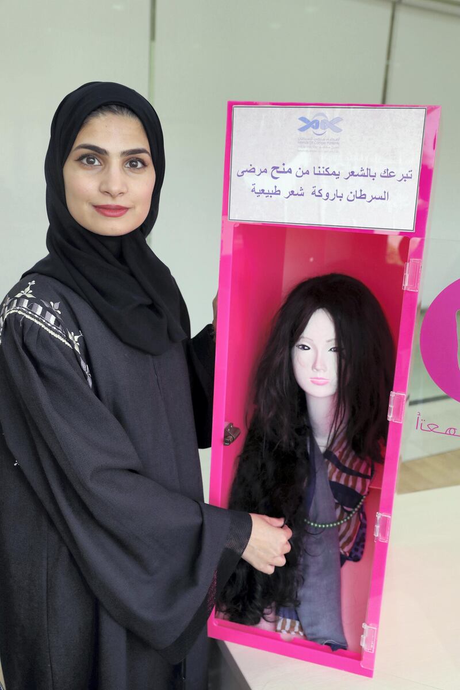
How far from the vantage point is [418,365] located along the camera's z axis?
1.12 m

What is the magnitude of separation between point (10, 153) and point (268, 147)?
1.46 m

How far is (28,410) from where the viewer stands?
36.6 inches

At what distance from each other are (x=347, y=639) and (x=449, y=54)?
255 centimetres

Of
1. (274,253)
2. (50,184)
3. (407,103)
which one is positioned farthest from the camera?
(407,103)

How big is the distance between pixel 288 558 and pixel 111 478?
0.46 metres

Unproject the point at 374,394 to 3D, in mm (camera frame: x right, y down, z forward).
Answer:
(286, 99, 1207)

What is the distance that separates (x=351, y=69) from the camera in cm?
262

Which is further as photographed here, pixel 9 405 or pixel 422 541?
pixel 422 541

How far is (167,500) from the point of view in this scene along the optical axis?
983mm

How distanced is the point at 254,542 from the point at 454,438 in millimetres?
452

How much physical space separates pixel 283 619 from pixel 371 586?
0.22m

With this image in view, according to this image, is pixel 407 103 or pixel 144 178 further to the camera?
pixel 407 103

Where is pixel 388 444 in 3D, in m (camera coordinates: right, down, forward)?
(0.26, 0.17, 1.02)

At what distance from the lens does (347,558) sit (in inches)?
49.7

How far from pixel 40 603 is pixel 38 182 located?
5.23 feet

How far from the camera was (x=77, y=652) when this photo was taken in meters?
1.04

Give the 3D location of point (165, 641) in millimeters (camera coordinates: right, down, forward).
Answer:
(-106, 488, 1001)

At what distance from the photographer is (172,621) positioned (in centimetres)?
99

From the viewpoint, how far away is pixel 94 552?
0.95 m

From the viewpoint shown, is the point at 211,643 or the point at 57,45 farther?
the point at 57,45

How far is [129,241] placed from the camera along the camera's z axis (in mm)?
1065

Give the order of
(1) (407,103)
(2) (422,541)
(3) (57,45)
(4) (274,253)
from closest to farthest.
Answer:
(4) (274,253) → (2) (422,541) → (3) (57,45) → (1) (407,103)
